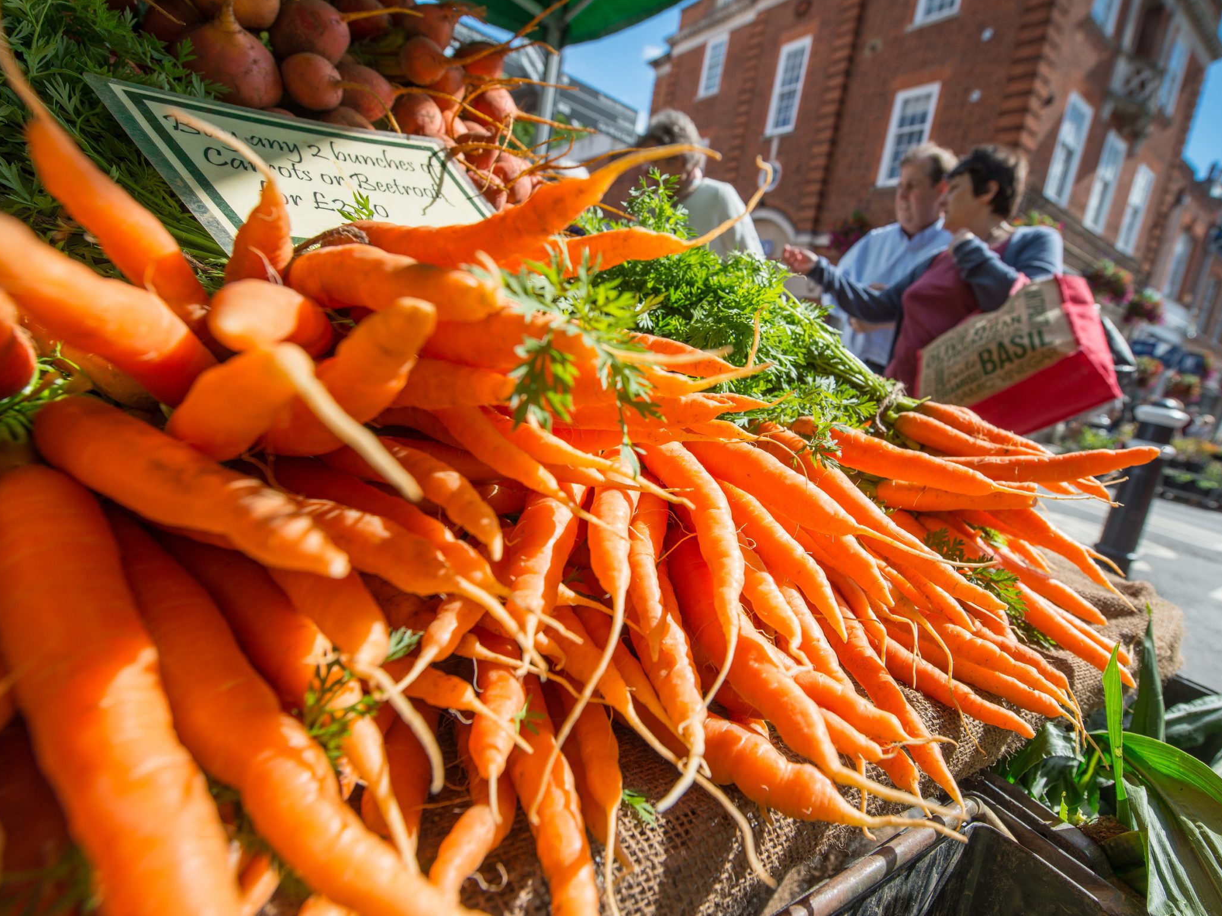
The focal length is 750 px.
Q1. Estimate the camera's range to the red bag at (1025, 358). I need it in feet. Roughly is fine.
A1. 4

